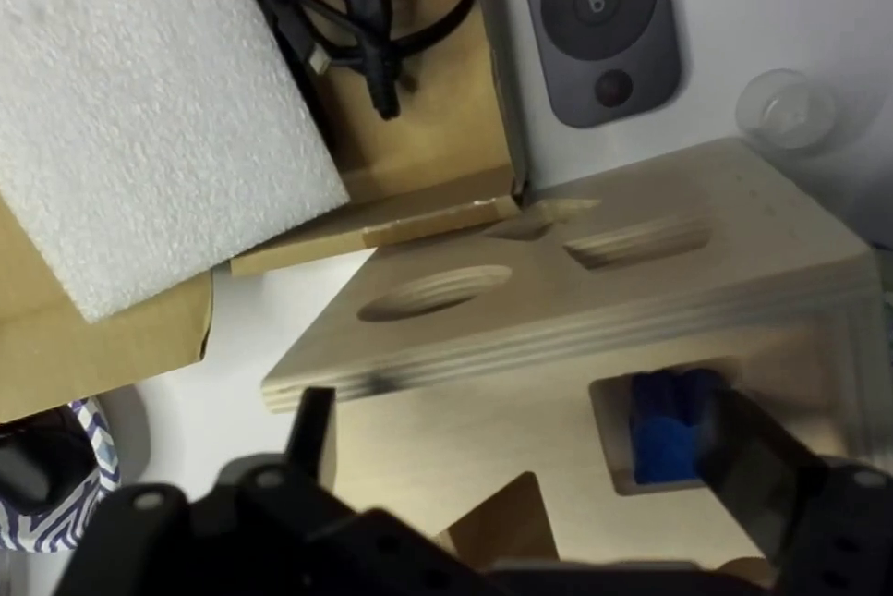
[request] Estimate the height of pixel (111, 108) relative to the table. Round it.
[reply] Measured up from the table, pixel (111, 108) is at 6 centimeters.
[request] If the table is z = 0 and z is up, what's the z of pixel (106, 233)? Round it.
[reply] Relative to the table, the height of pixel (106, 233) is 7 centimeters.
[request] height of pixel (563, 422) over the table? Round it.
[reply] Pixel (563, 422) is 14 centimeters above the table.
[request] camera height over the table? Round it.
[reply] The camera is 28 centimeters above the table.
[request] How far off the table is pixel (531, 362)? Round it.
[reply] Pixel (531, 362) is 14 centimeters above the table.
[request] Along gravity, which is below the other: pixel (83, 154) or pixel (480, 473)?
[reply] Of pixel (83, 154) and pixel (480, 473), pixel (83, 154) is lower.
